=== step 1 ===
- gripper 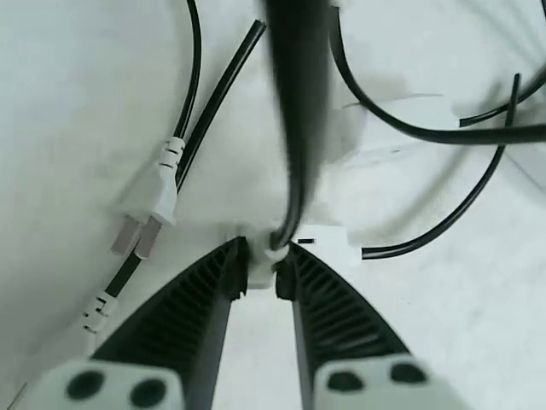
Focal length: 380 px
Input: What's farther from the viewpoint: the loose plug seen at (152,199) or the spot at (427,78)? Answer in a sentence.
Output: The spot at (427,78) is deeper.
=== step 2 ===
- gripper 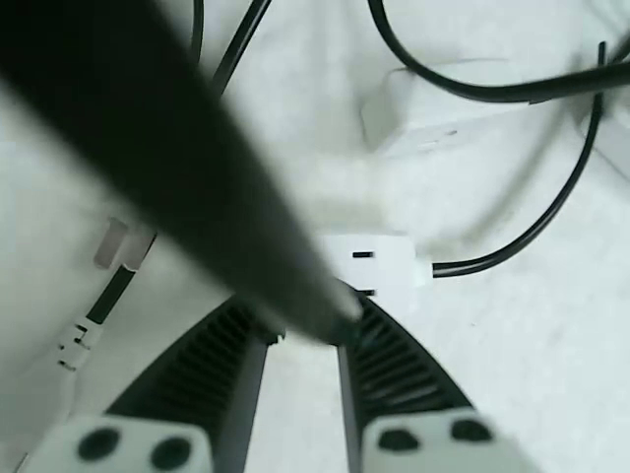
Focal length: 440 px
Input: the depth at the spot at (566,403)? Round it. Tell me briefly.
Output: About 16 cm.
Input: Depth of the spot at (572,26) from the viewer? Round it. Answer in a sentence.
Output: It's roughly 17 cm from the lens.
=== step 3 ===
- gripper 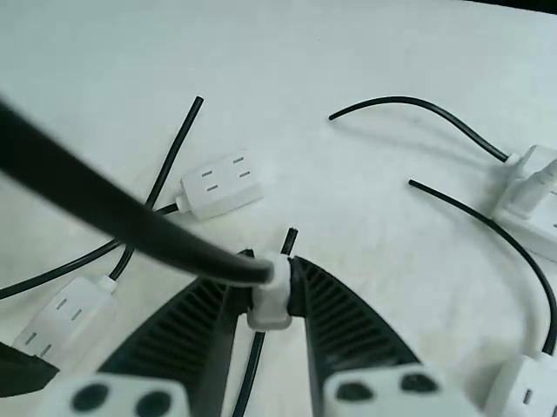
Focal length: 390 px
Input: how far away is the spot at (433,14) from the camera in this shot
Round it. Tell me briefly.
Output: Roughly 33 cm from the viewpoint.
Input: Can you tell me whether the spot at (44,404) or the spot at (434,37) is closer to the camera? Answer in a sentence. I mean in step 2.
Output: Pretty sure it's the spot at (44,404).
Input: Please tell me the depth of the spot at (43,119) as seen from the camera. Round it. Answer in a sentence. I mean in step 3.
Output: I'd say 30 cm.
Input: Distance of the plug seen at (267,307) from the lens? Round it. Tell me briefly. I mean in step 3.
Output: 12 cm.
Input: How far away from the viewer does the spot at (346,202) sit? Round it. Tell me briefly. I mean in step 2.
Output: Around 15 cm.
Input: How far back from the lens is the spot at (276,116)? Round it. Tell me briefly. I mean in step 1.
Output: Approximately 18 cm.
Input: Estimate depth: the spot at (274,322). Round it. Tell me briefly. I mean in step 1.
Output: 16 cm, roughly.
